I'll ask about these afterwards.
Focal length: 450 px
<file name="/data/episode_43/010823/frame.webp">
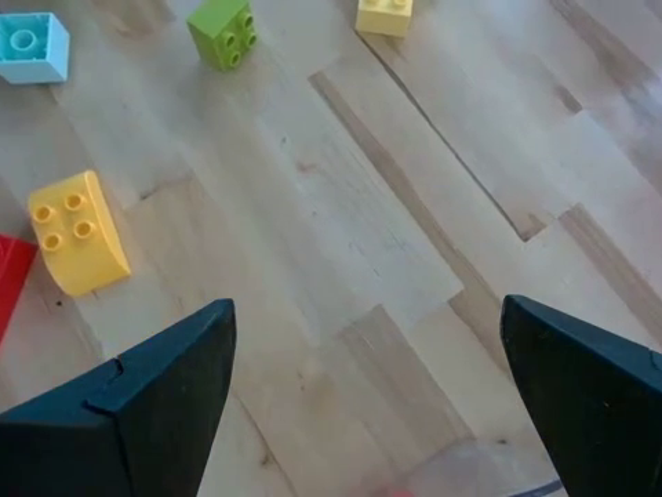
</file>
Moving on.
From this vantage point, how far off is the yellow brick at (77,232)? 22.7 centimetres, roughly.
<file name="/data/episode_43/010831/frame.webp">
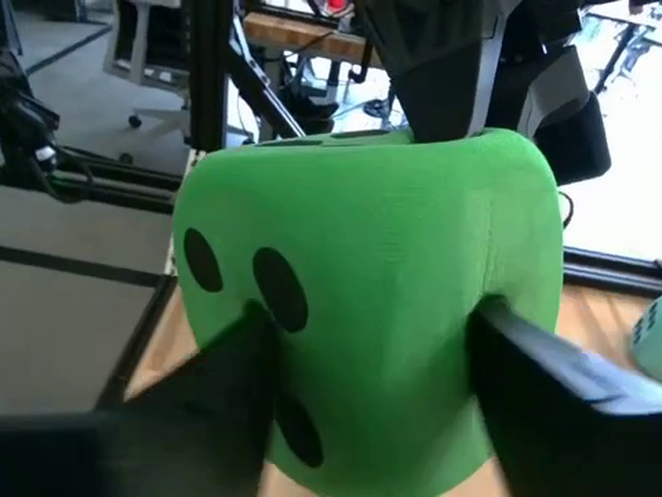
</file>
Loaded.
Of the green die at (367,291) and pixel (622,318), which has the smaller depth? Looks like the green die at (367,291).
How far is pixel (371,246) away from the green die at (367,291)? It comes to 0.9 centimetres.
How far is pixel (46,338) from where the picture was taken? The camera is 146.7 centimetres from pixel (46,338).
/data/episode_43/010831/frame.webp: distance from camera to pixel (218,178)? Approximately 10.2 centimetres.
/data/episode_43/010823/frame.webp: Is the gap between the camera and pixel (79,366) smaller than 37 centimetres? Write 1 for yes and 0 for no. 1
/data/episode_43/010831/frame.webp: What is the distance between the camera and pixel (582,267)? Roughly 67.1 centimetres from the viewpoint.
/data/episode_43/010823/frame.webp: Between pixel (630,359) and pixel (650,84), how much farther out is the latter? By about 20.7 centimetres.
